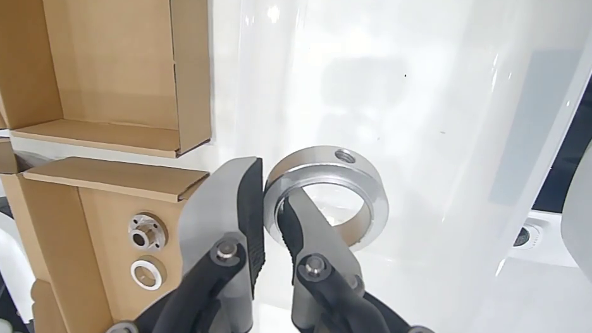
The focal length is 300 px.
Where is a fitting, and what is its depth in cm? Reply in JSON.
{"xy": [148, 228], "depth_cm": 38.5}
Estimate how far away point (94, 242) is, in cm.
44.3
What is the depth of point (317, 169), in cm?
10.9
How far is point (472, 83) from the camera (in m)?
0.243
